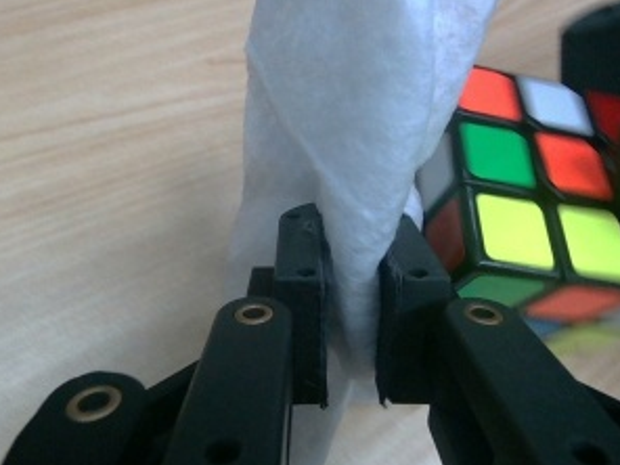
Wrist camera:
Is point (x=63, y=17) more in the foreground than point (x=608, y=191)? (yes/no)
No
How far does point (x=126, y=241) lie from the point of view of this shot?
12.8 cm
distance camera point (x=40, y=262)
12.0 cm
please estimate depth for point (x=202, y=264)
13.0 cm
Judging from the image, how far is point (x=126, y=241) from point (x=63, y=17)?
9.7 cm
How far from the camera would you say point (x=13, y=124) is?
13.7 cm
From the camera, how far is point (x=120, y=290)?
12.1 cm
